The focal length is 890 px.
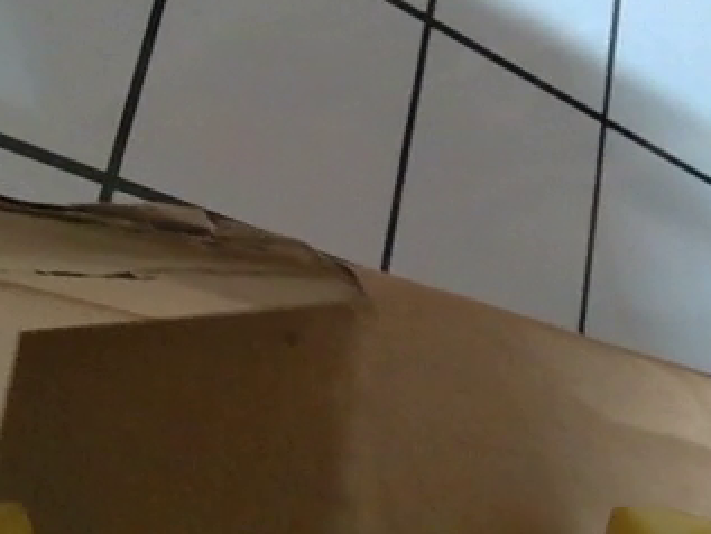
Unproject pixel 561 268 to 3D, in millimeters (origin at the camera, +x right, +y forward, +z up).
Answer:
(81, 356, 0)

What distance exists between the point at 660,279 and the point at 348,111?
173 mm

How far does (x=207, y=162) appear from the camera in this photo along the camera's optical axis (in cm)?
26.7

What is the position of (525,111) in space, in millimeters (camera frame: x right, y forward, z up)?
(67, 352, 62)

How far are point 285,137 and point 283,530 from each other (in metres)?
0.21

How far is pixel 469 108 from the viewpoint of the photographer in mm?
335

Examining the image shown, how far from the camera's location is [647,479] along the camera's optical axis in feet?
0.38

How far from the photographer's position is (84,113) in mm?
245

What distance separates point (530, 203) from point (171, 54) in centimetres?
15.5

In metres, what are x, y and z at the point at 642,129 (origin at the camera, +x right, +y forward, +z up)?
(0.126, 0.396, 0.061)

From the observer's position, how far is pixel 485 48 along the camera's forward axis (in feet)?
1.12

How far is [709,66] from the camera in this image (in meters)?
0.43

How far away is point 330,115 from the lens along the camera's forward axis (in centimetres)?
29.6

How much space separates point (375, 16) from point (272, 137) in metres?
0.07

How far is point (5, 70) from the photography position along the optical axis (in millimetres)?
233

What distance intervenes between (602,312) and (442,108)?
0.363ft

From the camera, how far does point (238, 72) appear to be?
0.28 m

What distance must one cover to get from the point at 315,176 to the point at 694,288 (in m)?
0.21
